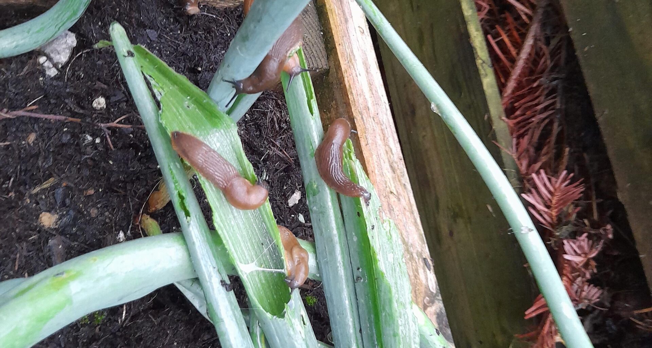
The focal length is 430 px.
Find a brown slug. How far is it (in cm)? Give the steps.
Location: (218, 172)
Endpoints: (172, 134), (260, 205)
Span in the image = sqrt((260 - 172)^2 + (205 - 134)^2) = 113 px
Real span ≈ 6.2 cm
Distance = focal length * real span / span in the image = 430 * 6.2 / 113 = 23.6 cm
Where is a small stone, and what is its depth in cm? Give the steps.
Location: (57, 52)
Endpoints: (46, 73), (72, 33)
Span in the image = sqrt((72 - 46)^2 + (73 - 33)^2) = 48 px
Real span ≈ 3.4 cm
Distance = focal length * real span / span in the image = 430 * 3.4 / 48 = 30.5 cm
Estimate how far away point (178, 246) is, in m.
0.22
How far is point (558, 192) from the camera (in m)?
0.36
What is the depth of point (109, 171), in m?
0.31
